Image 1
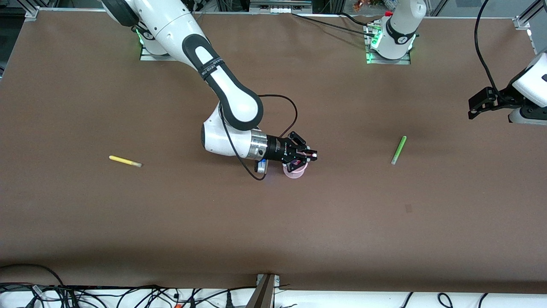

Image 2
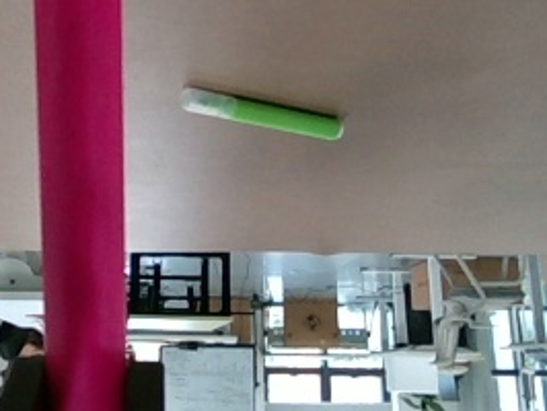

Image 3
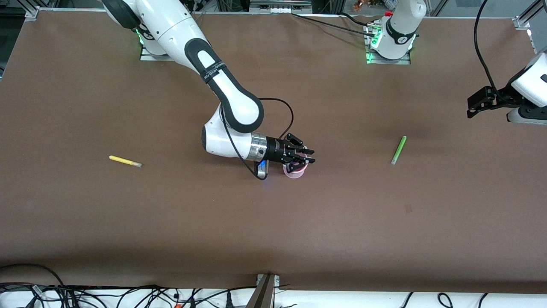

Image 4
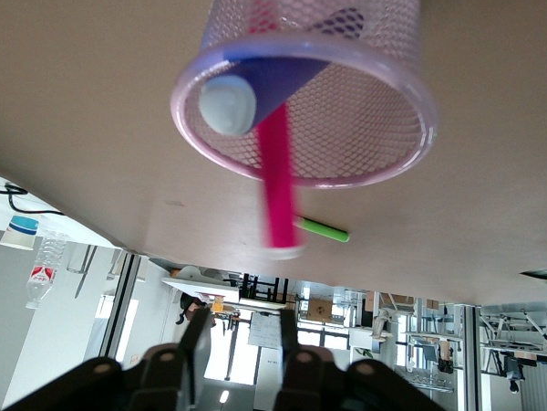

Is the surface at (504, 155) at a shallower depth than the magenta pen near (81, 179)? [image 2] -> No
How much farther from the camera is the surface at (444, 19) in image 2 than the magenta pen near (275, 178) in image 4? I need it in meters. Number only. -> 0.307
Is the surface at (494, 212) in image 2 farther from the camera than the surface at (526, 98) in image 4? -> Yes
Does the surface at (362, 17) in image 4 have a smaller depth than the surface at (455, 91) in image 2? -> Yes
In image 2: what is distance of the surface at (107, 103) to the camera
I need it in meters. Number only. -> 0.126
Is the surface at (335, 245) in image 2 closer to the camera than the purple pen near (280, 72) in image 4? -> No
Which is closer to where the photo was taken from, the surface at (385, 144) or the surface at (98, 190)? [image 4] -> surface at (385, 144)
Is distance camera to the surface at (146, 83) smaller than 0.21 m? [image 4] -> No
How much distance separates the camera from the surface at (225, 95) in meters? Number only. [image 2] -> 0.527
